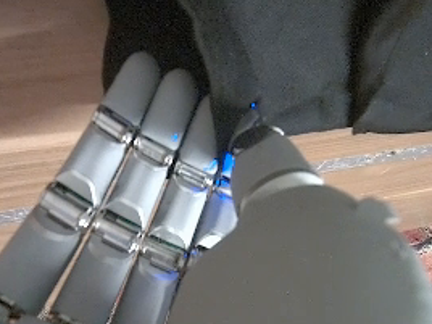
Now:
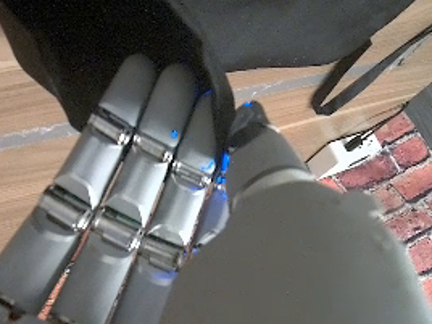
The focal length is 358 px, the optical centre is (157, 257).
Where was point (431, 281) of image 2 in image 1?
out of view
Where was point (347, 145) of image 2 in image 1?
out of view
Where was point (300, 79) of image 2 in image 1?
out of view
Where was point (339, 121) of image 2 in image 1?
out of view
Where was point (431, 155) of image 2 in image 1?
out of view
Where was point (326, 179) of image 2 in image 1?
out of view
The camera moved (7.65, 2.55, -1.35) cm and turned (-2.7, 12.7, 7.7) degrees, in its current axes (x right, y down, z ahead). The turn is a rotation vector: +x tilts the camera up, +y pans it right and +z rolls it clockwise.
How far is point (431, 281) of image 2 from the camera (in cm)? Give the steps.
Same point in image 1: out of view, so can't triangulate
Depth ≈ 73.1 cm
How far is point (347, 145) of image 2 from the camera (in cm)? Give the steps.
Same point in image 1: out of view, so can't triangulate
Depth ≈ 72.0 cm
